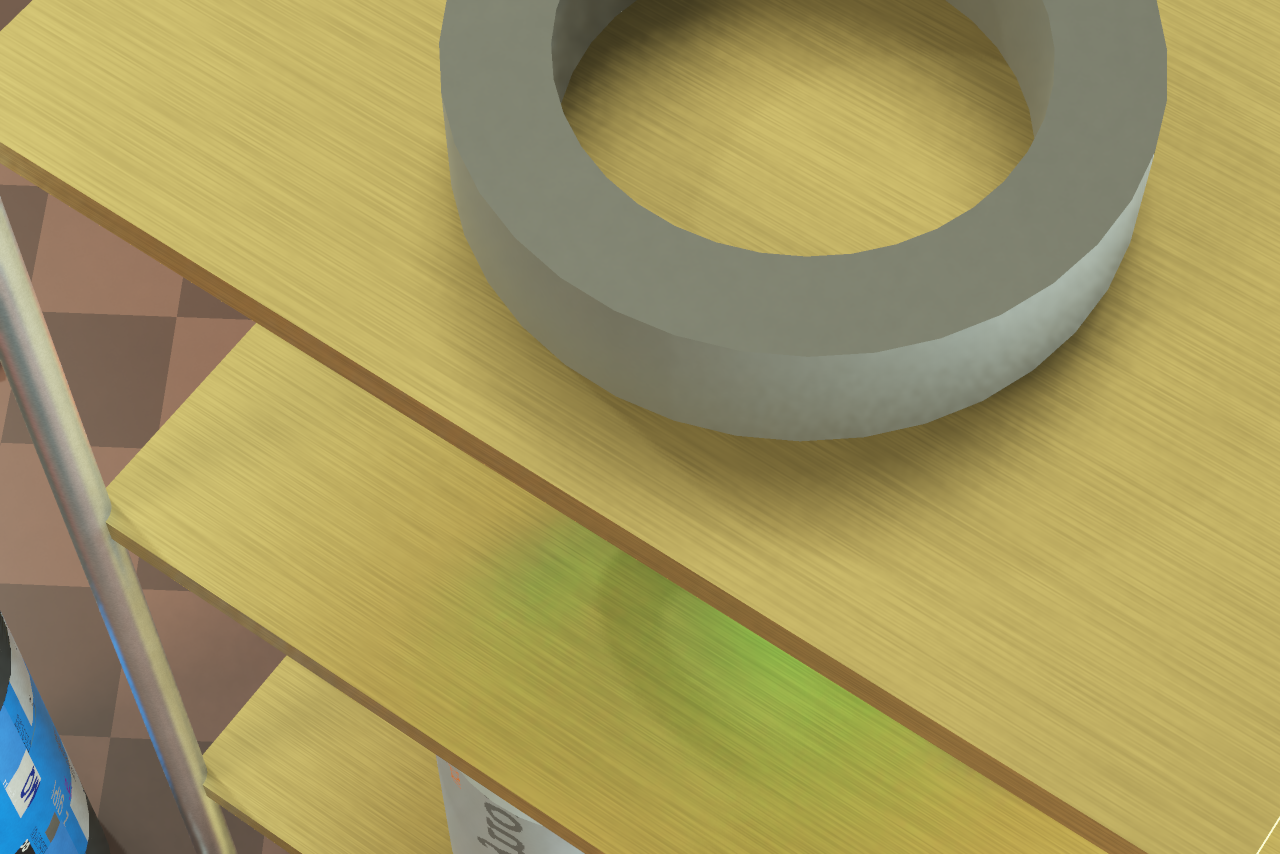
Prompt: Estimate the true distance between pixel (15, 744) and pixel (273, 850).
Response: 14.1 cm

Prompt: Which is more close to camera, pixel (273, 850) or pixel (177, 133)?
Response: pixel (177, 133)

Prompt: I want to know how far pixel (15, 744) is from the camera.
Response: 69.7 cm

Prompt: Camera-wise, pixel (1071, 266) or pixel (225, 829), which is closer?
Response: pixel (1071, 266)

Prompt: Camera-to-pixel (472, 838) range?
Response: 61.0 cm

Prompt: distance camera pixel (1186, 110)
Response: 43.4 cm

